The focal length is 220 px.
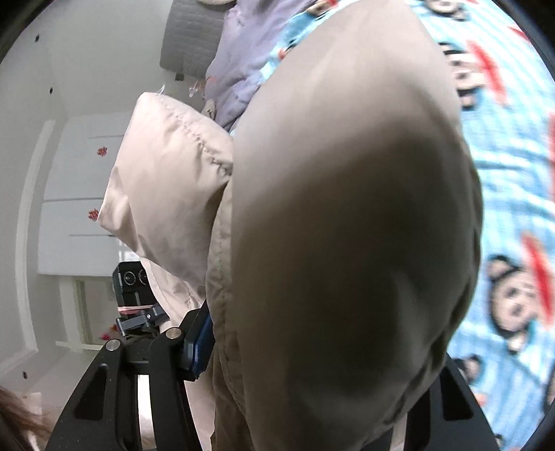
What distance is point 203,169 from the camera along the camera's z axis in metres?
0.105

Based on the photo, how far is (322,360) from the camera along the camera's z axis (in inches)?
2.28

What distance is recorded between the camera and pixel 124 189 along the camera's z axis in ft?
0.367

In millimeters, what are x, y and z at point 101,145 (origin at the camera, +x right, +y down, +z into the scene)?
(-1769, -838, 1527)

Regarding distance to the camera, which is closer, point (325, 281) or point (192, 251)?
point (325, 281)

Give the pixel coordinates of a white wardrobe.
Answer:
(77, 194)

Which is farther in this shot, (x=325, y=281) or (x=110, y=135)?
(x=110, y=135)

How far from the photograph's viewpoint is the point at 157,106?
0.106 meters

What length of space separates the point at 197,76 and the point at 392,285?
80.41 inches

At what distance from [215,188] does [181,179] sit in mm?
22

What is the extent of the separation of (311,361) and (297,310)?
1.8cm

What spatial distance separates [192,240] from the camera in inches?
4.55

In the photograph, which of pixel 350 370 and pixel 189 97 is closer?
pixel 350 370

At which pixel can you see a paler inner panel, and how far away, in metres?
(165,180), 0.109 metres

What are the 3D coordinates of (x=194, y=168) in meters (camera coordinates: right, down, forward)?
(-0.043, -0.030, 0.105)

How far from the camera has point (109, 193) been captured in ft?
0.356

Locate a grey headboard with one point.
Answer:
(193, 36)

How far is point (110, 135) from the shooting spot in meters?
1.596

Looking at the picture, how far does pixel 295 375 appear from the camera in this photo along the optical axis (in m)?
0.059

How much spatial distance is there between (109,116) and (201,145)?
2619 mm

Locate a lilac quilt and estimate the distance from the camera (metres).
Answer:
[239,57], 0.666 metres
